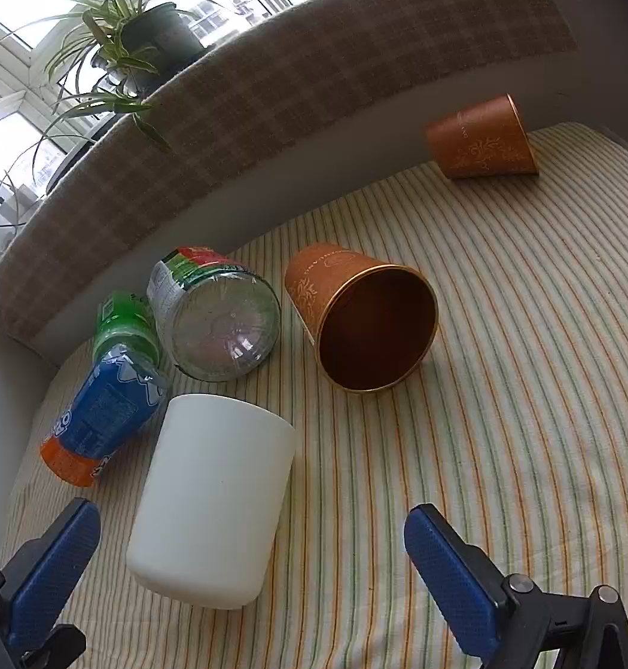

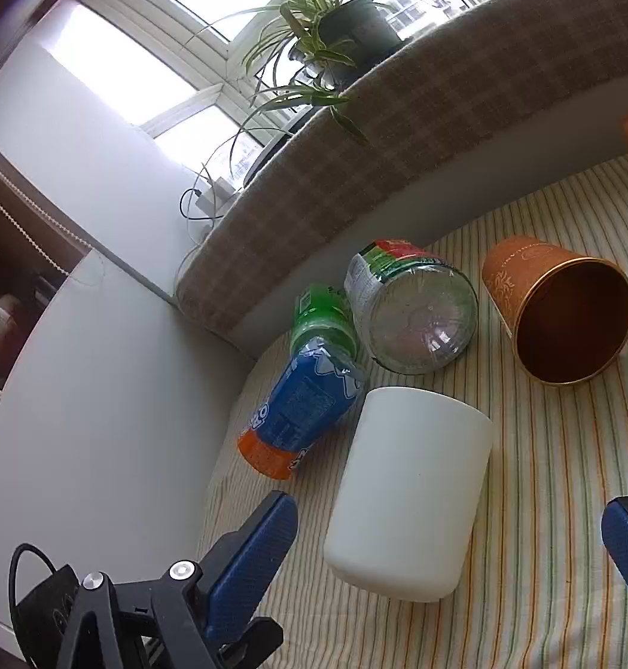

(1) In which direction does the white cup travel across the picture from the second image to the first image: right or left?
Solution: Left
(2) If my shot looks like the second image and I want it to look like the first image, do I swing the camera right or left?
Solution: Right
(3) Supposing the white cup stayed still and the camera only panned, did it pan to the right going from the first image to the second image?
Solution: No
